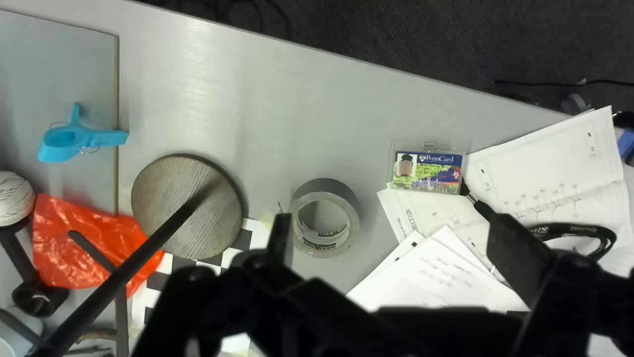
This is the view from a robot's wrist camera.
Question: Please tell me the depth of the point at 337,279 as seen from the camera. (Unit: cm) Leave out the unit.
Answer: 59.0

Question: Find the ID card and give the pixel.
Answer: 427,170

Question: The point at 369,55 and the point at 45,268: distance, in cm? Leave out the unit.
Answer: 106.5

